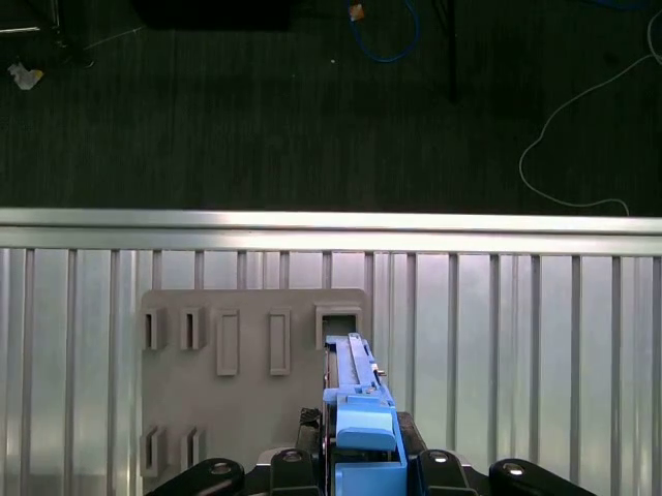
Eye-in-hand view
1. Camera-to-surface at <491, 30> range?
about 124 cm
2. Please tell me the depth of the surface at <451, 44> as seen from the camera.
about 117 cm
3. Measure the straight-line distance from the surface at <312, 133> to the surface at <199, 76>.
about 37 cm
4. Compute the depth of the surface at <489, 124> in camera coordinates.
about 123 cm
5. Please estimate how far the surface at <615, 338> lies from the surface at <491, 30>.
about 117 cm
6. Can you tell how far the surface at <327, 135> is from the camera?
about 121 cm
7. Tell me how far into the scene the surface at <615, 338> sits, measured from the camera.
about 39 cm
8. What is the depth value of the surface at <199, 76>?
about 120 cm
